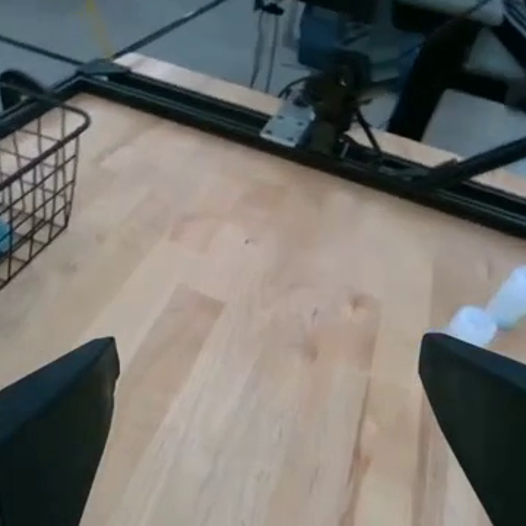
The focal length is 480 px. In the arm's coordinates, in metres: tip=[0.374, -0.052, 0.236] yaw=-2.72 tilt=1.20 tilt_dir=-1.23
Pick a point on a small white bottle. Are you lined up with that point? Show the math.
Small white bottle: pixel (523, 287)
Going straight down, the gripper lands: below the image
Offset right in the image ≈ 0.308 m
Offset up in the image ≈ 0.251 m
Image right, in the arm's axes = (cos(yaw), sin(yaw)) = (cos(-2.72), sin(-2.72)) = (-0.912, -0.409)
Image up, in the arm's axes = (-sin(yaw), cos(yaw)) = (0.409, -0.912)
Move = offset right × image right + offset up × image up = 0.308 × (-0.912, -0.409) + 0.251 × (0.409, -0.912) = (-0.178, -0.355) m
Target = tip + move = (0.374, -0.052) + (-0.178, -0.355) = (0.196, -0.407) m
Distance to move = √((-0.178)² + (-0.355)²) = 0.397 m
Lined up (within 0.02 m)? 0.397 ≥ 0.02, so no
